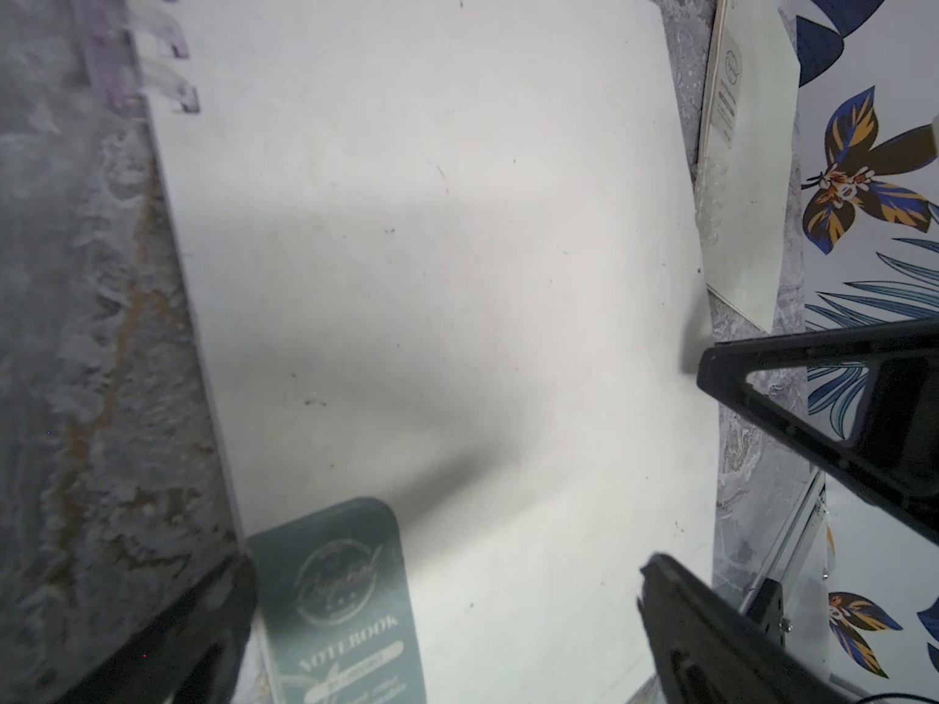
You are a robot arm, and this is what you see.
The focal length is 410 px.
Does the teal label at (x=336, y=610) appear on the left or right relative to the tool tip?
Left.
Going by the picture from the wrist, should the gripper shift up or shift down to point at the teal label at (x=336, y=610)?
Down.
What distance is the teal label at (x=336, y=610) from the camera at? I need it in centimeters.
~10.9 centimeters.
